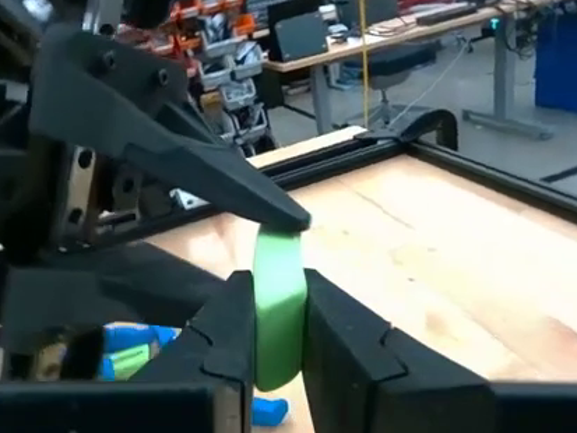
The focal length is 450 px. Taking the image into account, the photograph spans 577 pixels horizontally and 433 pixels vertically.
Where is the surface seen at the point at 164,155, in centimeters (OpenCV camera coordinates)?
(-3.2, -1.6, 11.3)

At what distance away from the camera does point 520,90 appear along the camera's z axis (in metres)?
3.406

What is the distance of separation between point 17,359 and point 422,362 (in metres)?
0.141

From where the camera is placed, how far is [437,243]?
461mm

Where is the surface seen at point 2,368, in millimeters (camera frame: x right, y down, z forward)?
(-100, 53, 146)

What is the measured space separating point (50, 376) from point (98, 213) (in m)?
0.062

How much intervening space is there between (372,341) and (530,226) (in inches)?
17.59

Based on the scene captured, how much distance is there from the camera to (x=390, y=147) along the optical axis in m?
0.668

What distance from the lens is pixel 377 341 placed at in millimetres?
72

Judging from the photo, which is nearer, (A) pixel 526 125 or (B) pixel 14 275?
(B) pixel 14 275

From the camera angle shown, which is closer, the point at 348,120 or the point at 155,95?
the point at 155,95

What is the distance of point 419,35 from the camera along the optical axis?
2.269 metres

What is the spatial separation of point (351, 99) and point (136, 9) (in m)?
3.428

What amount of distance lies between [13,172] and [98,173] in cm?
2.8

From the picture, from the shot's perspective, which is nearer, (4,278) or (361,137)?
(4,278)

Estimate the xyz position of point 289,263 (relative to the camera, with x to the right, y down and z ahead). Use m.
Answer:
(0.000, 0.010, 0.099)

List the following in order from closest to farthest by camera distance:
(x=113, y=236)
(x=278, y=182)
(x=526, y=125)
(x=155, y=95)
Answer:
(x=155, y=95), (x=113, y=236), (x=278, y=182), (x=526, y=125)

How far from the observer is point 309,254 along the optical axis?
0.479 meters

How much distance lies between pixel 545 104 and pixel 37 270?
11.601 ft

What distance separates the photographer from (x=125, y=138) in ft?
0.373

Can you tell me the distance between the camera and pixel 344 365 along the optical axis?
0.240 feet

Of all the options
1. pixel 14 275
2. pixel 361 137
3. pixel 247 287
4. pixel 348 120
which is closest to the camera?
pixel 247 287

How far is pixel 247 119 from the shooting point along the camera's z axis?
2.224 meters
